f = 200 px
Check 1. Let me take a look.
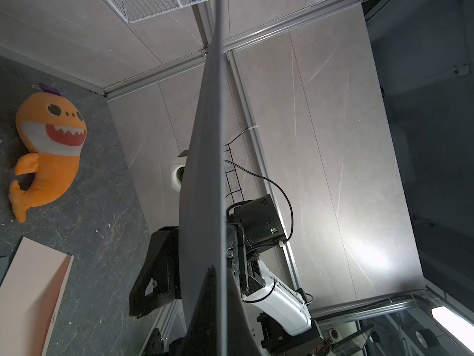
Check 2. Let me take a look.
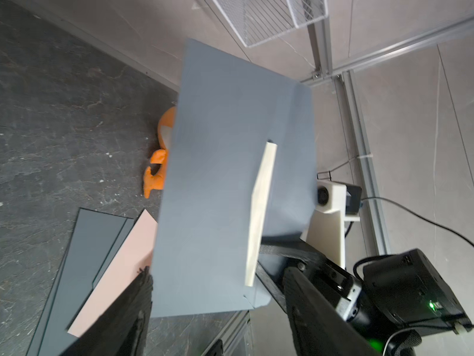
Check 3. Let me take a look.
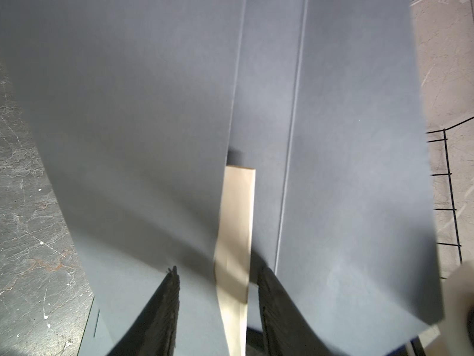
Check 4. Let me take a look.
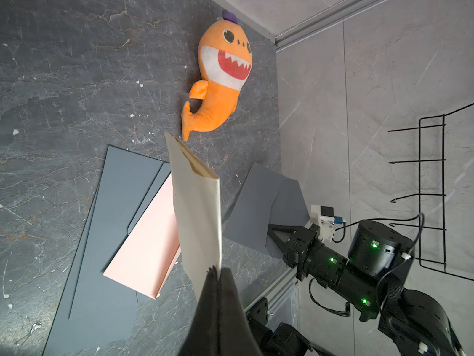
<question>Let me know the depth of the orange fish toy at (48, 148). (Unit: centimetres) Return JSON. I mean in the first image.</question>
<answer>{"estimate_cm": 33.8}</answer>
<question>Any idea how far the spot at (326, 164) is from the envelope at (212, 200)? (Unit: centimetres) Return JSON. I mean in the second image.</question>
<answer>{"estimate_cm": 64.4}</answer>
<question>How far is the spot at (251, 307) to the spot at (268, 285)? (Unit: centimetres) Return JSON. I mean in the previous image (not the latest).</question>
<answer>{"estimate_cm": 3.6}</answer>
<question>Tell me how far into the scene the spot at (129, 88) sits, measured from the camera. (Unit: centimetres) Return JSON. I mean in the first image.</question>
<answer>{"estimate_cm": 70.9}</answer>
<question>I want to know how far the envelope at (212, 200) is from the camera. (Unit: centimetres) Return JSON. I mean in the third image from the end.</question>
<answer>{"estimate_cm": 17.2}</answer>
